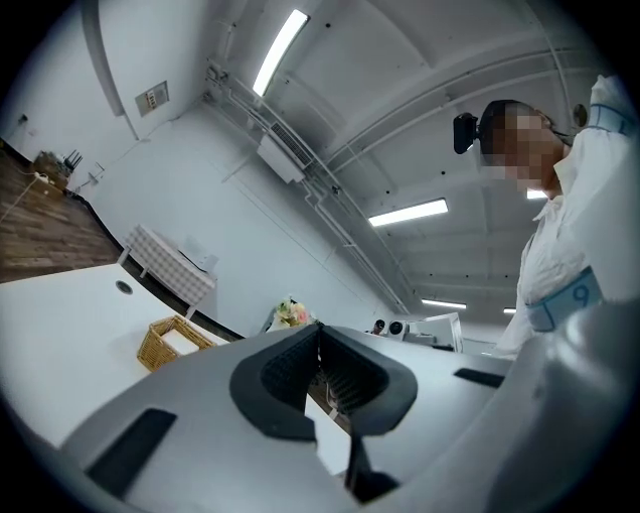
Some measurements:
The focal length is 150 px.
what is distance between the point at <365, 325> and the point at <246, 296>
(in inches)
Straight line: 128.2 inches.

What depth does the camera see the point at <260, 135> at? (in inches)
94.3 inches.

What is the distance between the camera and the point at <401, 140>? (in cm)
Depth: 171.0 centimeters.

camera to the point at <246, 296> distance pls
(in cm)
238.8 centimeters, roughly.

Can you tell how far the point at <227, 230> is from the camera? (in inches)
About 88.7 inches from the camera.

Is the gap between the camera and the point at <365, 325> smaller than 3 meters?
No

